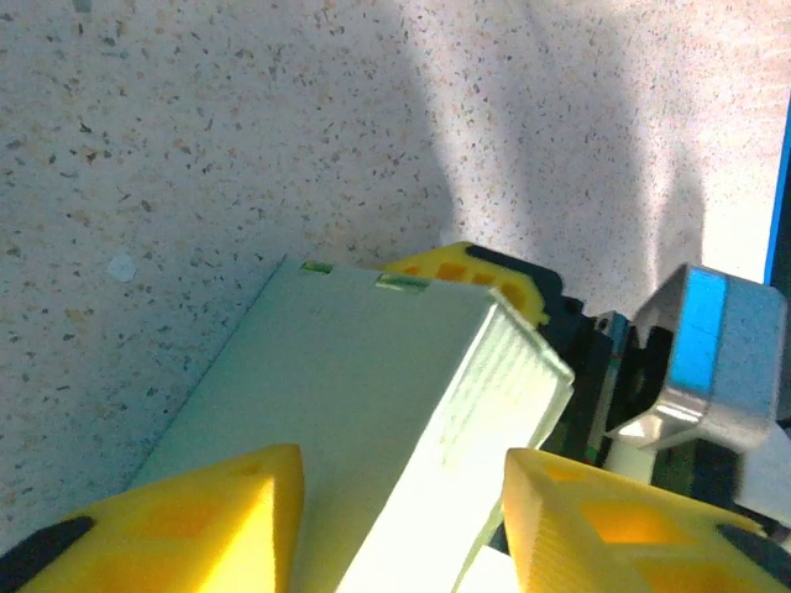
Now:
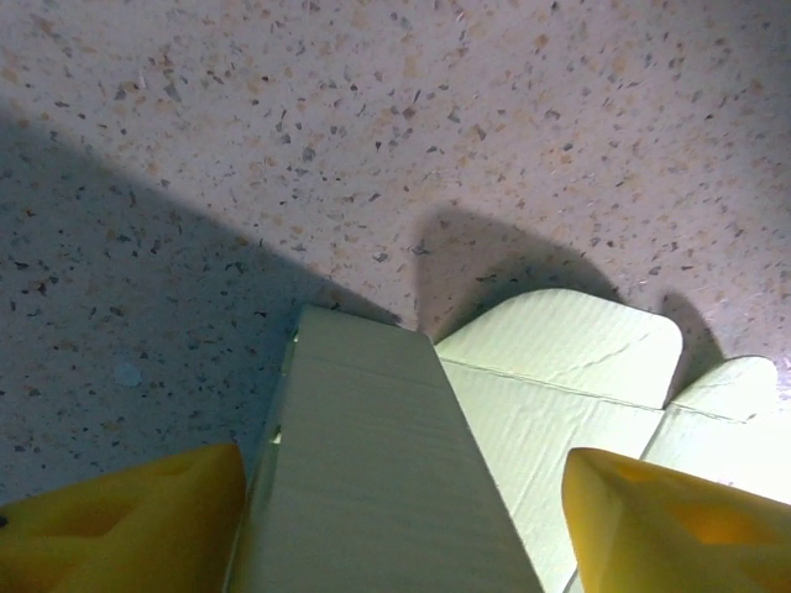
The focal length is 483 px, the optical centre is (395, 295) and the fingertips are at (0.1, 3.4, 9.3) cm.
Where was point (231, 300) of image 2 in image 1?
[242, 236]
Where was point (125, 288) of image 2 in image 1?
[164, 189]
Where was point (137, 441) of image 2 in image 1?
[93, 341]
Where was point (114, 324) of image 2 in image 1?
[137, 216]
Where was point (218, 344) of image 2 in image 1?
[214, 269]
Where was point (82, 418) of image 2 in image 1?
[49, 297]
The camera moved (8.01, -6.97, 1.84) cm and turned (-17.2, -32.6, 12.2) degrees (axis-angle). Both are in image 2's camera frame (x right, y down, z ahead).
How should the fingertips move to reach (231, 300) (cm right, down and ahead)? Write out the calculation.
Match in image 1: (242, 236)
Lens distortion: small
Without the rotation = (242, 236) rotated by (17.2, 32.6, -12.2) degrees = (497, 85)
Shift in x = 497 - 231 = 266 px
Pixels from centre = 497 - 395 = 102 px
Depth = (focal length * move right - pixels from centre * move ahead) / shift = (483 * 8.01 - 102 * 1.84) / 266 = (3868.83 - 187.68) / 266 = 3681.15 / 266 = 13.8 cm
Right of the camera = (x - centre x) * depth / focal length = (231 - 395) * 13.8 / 483 = -4.7 cm
Down from the camera = (y - centre y) * depth / focal length = (300 - 295) * 13.8 / 483 = 0.1 cm
From the fingertips = (right, down, depth) - fingertips = (-4.7, 0.1, 13.8) - (0.1, 3.4, 9.3) = (-4.8, -3.3, 4.5) cm
If I closed now, would that point be between the fingertips? no
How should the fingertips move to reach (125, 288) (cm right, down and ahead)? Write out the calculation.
Match in image 1: (164, 189)
Lens distortion: small
Without the rotation = (164, 189) rotated by (17.2, 32.6, -12.2) degrees = (414, 65)
Shift in x = 414 - 125 = 289 px
Pixels from centre = 414 - 395 = 19 px
Depth = (focal length * move right - pixels from centre * move ahead) / shift = (483 * 8.01 - 19 * 1.84) / 289 = (3868.83 - 34.96) / 289 = 3833.87 / 289 = 13.3 cm
Right of the camera = (x - centre x) * depth / focal length = (125 - 395) * 13.3 / 483 = -7.4 cm
Down from the camera = (y - centre y) * depth / focal length = (288 - 295) * 13.3 / 483 = -0.2 cm
From the fingertips = (right, down, depth) - fingertips = (-7.4, -0.2, 13.3) - (0.1, 3.4, 9.3) = (-7.5, -3.6, 4.0) cm
If I closed now, would that point be between the fingertips? no
